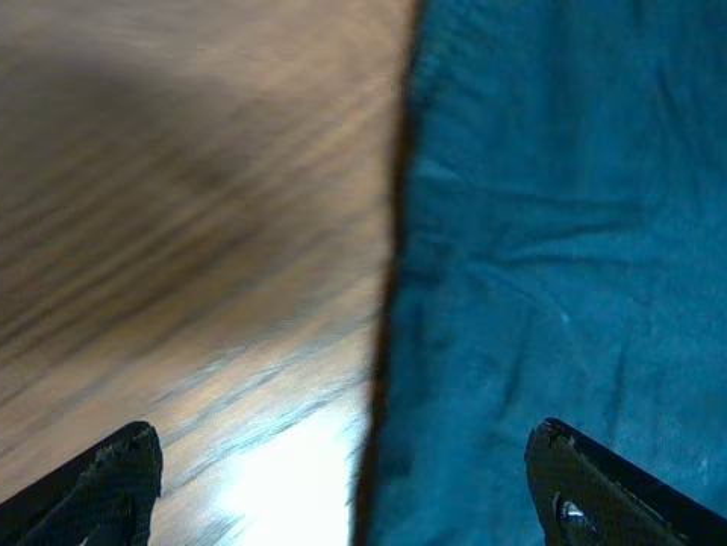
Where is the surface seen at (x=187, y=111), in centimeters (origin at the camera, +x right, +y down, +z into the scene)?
(-5.8, -5.3, 15.9)

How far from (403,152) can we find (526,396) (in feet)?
0.337

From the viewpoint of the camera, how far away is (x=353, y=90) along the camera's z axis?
176 mm

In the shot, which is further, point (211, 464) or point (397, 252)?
point (397, 252)

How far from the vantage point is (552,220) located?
0.196 m

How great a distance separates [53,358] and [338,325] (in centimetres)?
8.9

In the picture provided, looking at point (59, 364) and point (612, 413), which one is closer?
point (59, 364)

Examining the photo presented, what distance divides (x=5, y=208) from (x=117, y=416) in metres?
0.071

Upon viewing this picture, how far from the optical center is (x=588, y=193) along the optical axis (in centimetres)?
20.1

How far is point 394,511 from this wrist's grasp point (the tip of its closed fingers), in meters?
0.090

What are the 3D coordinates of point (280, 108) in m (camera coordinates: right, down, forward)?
(-0.029, -0.057, 0.168)

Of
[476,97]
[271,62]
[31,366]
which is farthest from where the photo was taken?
[476,97]

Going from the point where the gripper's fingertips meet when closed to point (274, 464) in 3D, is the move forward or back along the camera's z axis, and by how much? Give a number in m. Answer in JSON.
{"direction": "forward", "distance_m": 0.066}

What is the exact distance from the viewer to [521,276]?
0.626 ft

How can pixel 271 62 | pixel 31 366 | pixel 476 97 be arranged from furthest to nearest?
pixel 476 97, pixel 271 62, pixel 31 366

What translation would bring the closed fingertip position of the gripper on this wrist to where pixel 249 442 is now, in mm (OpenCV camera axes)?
(-33, 21, 64)

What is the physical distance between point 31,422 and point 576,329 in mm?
192

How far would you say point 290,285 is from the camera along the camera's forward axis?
166 millimetres

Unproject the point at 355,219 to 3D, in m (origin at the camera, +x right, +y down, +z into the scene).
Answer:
(-0.003, -0.019, 0.174)

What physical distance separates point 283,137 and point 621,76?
146 mm

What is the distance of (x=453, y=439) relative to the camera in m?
0.178

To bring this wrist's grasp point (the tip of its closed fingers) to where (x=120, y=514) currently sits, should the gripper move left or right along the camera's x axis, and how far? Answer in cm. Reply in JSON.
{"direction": "left", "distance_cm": 3.7}

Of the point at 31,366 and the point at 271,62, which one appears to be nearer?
the point at 31,366

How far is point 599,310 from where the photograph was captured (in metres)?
0.200

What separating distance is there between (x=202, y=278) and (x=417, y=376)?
8.2 centimetres

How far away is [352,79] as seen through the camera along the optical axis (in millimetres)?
176

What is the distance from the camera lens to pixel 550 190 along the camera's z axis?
196 millimetres
